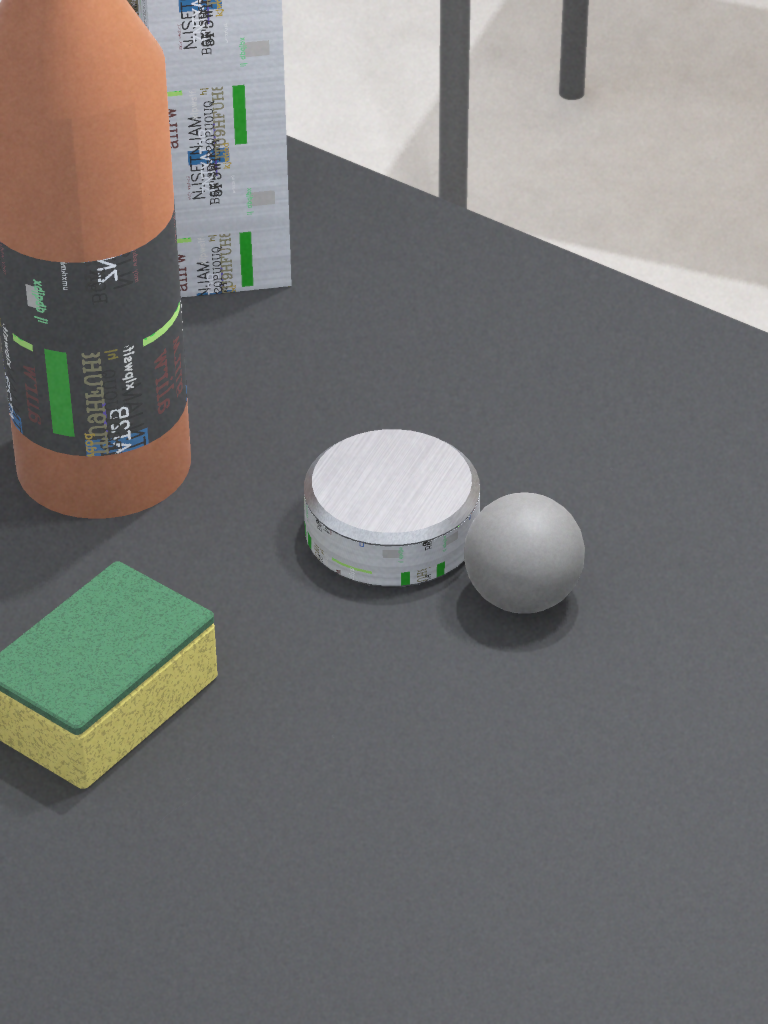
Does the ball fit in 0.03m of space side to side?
No

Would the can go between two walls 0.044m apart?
No

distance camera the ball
Approx. 1.3m

